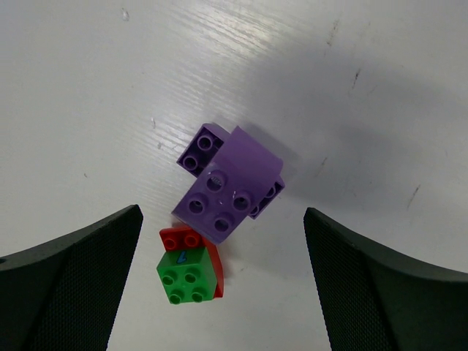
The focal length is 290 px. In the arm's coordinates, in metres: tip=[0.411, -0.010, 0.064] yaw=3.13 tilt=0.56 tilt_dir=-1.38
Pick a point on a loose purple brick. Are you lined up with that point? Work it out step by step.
Loose purple brick: at (230, 182)
Where the gripper would land: (221, 211)
Error right in the image ~ 0.006 m
Error up in the image ~ 0.017 m
Image right, in the arm's axes = (cos(yaw), sin(yaw)) = (cos(3.13), sin(3.13)) = (-1.000, 0.012)
Image up, in the arm's axes = (-sin(yaw), cos(yaw)) = (-0.012, -1.000)
Move = error right * image right + error up * image up = 0.006 * (-1.000, 0.012) + 0.017 * (-0.012, -1.000) = (-0.006, -0.017) m
New position = tip + move = (0.411, -0.010) + (-0.006, -0.017) = (0.405, -0.027) m
Length of the move = sqrt((-0.006)**2 + (-0.017)**2) = 0.018 m
Lined up (within 0.02 m)? 0.018 < 0.02, so yes
